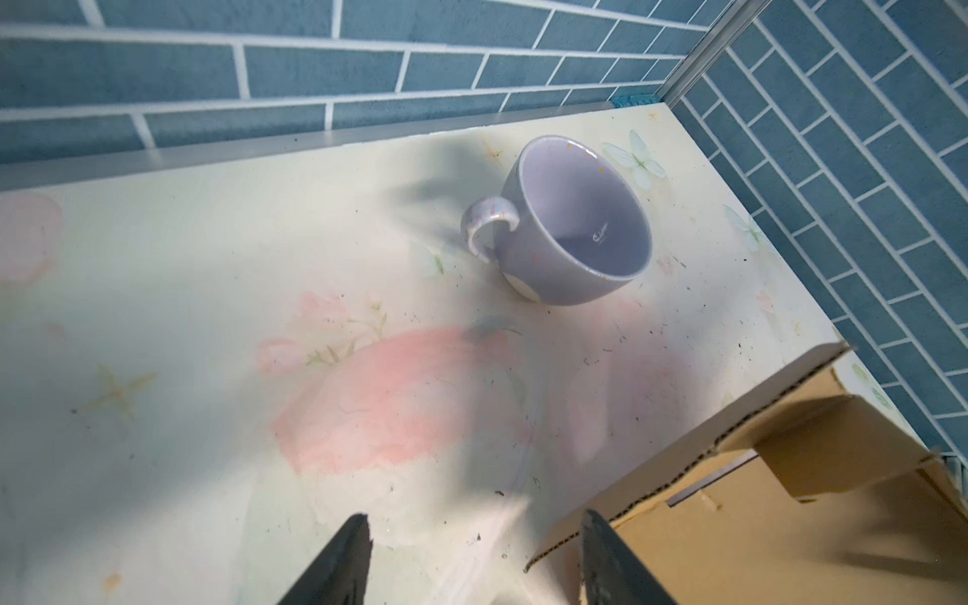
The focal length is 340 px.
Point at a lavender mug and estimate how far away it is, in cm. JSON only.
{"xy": [576, 200], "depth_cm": 30.0}
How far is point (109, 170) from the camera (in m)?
0.209
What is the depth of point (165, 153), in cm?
22.8
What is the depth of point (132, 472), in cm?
15.3
